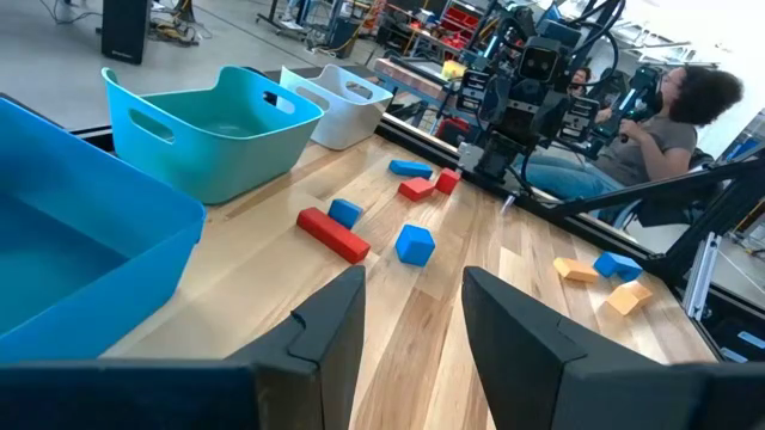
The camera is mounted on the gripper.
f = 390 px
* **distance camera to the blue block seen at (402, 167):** 0.610 m.
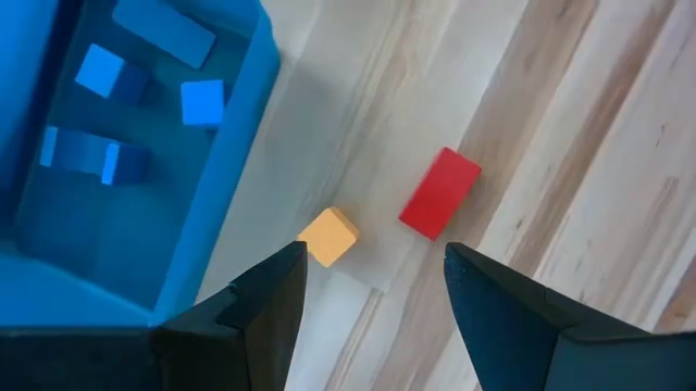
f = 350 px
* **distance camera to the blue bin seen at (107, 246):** 0.284 m.
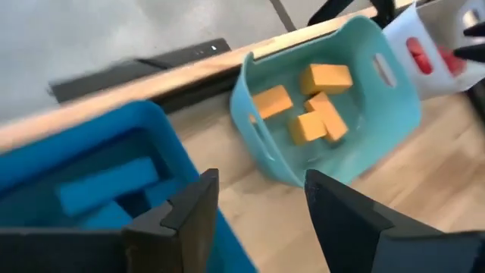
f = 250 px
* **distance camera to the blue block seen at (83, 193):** 0.200 m.
